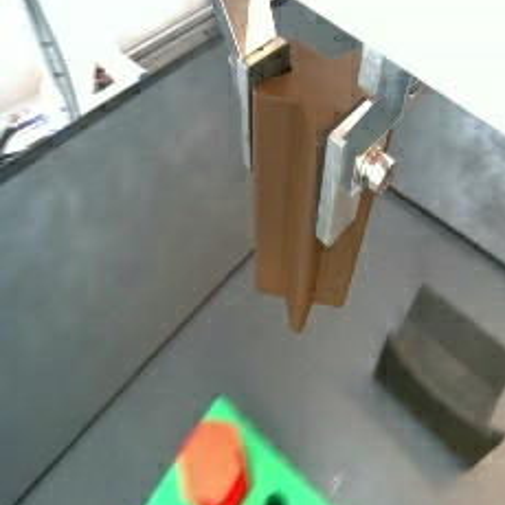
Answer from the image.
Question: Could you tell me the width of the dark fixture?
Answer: 0.142 metres

